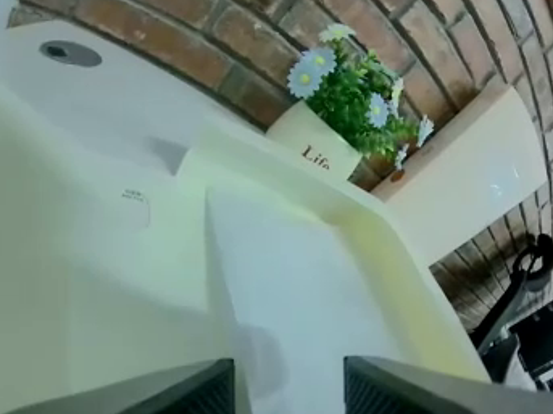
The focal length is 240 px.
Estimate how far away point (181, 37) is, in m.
0.239
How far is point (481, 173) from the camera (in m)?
0.337
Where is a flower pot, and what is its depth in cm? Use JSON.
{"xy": [300, 128], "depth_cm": 26.4}
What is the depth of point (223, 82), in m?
0.288
